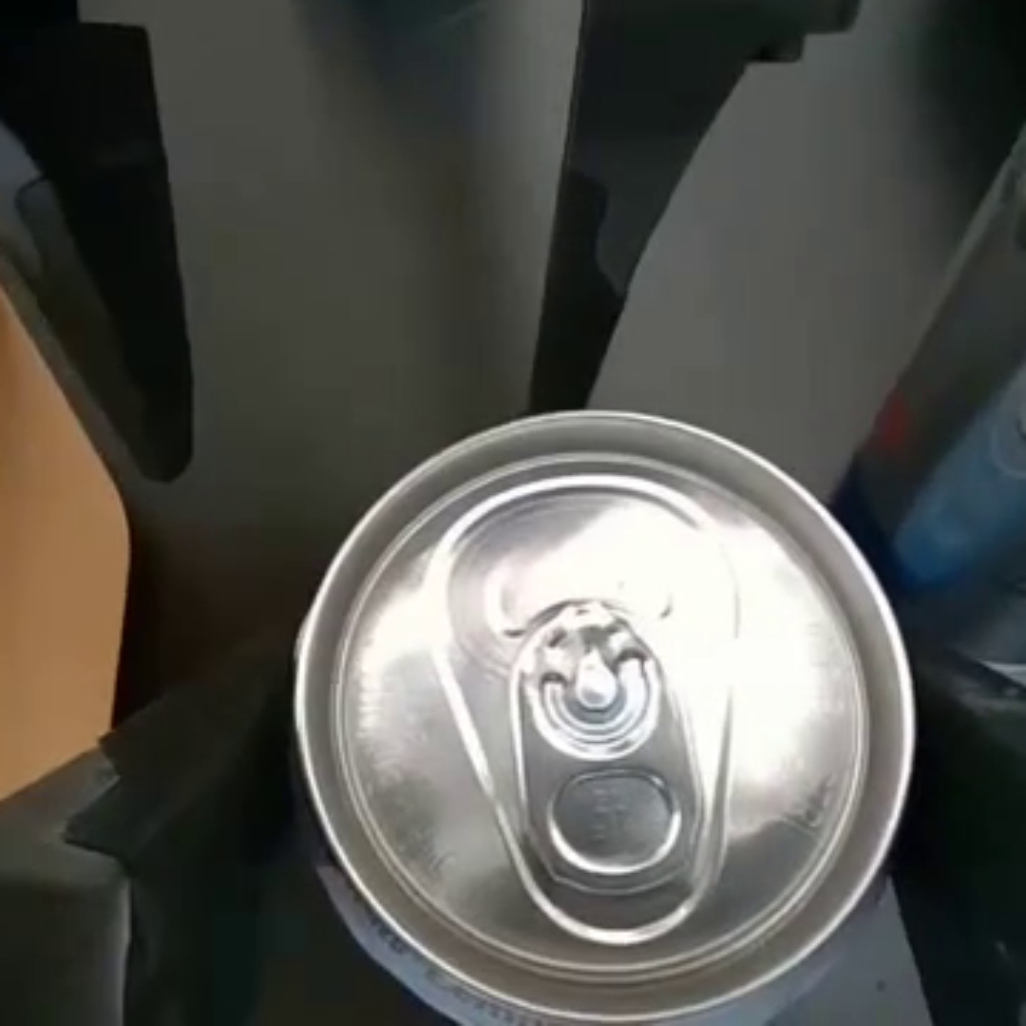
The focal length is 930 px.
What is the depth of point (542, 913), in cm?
8.2
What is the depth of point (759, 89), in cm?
27.2
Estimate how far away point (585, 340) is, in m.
0.13
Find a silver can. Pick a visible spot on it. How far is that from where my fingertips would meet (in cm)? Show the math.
Where the fingertips would meet: pixel (544, 675), depth ≈ 10.9 cm
Silver can: pixel (602, 674), depth ≈ 8.7 cm
Forward = object depth - fingertip depth = 8.7 - 10.9 = -2.2 cm
Right of the fingertips ≈ 0.3 cm
Down from the fingertips ≈ -0.4 cm
Straight-line distance = sqrt(forward^2 + right^2 + down^2) = sqrt((-2.2)^2 + 0.3^2 + (-0.4)^2) = 2.3 cm
